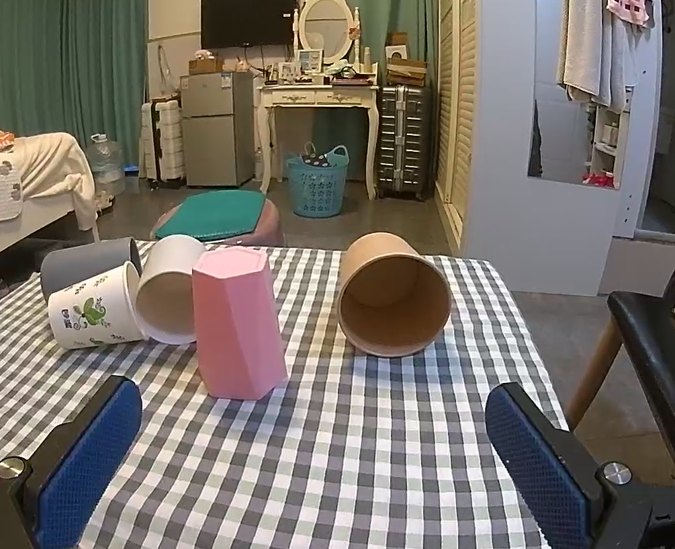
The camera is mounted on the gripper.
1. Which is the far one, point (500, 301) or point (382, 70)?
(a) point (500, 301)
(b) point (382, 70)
b
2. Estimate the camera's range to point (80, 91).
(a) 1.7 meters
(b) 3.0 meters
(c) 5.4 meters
b
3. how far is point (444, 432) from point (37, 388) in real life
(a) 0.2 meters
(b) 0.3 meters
b
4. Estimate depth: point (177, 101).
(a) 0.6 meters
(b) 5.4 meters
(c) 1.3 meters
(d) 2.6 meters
d
